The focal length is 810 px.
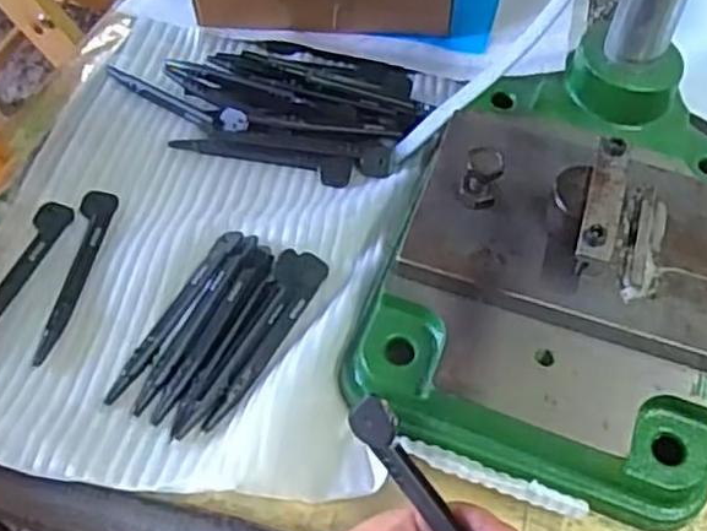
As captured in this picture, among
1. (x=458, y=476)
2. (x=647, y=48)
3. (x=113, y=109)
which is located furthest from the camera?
(x=113, y=109)

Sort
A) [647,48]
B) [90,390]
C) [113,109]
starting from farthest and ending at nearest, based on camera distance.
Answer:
[113,109] > [647,48] > [90,390]

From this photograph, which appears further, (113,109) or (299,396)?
(113,109)

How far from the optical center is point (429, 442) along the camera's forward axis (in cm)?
34.6

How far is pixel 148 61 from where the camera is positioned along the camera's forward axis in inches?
18.77

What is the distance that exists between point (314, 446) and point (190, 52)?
0.257 m

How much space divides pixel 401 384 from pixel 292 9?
0.787 feet

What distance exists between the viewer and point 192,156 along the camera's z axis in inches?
17.27

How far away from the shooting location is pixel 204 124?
443 millimetres

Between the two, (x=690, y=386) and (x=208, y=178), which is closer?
(x=690, y=386)

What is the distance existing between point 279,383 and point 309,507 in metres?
0.052

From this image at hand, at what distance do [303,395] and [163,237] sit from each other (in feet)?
0.372

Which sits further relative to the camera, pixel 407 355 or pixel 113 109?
pixel 113 109

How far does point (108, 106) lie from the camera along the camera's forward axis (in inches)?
17.80

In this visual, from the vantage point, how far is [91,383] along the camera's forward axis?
36.6cm

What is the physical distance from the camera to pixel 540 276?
0.350 metres

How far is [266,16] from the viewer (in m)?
0.476

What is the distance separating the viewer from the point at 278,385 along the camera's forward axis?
13.89 inches

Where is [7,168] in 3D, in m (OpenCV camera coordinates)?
(-0.178, -0.051, 0.432)

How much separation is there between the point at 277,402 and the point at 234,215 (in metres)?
0.110

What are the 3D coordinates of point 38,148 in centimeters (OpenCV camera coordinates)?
(-16.5, -6.2, 43.6)

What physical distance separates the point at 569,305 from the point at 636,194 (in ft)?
0.230

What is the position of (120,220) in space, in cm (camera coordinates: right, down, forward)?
(-11.6, -2.3, 41.5)
